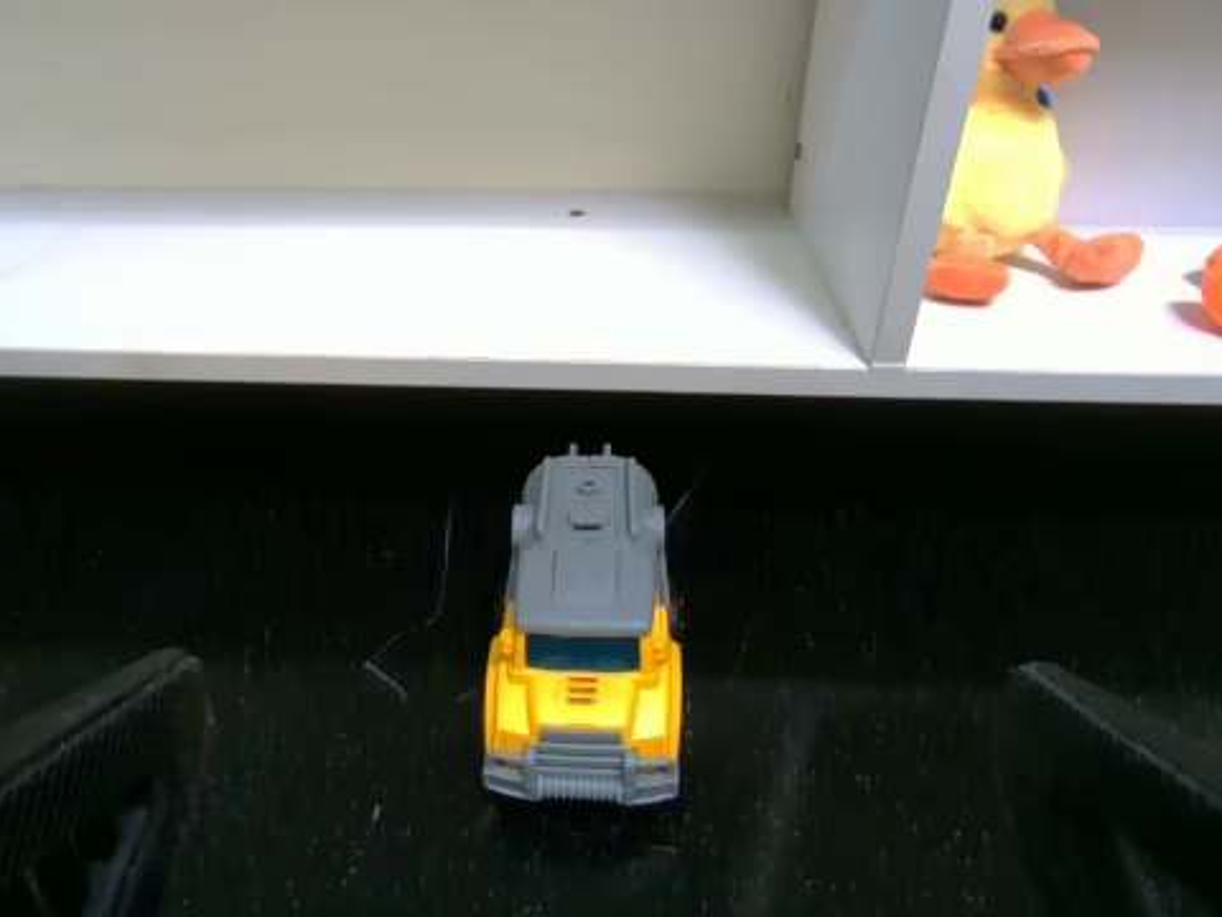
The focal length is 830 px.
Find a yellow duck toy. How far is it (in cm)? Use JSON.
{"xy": [1042, 49], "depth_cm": 31.6}
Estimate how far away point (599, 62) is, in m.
0.421
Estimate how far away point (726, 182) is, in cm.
45.1
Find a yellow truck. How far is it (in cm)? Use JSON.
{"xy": [584, 666], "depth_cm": 23.4}
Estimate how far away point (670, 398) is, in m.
0.458
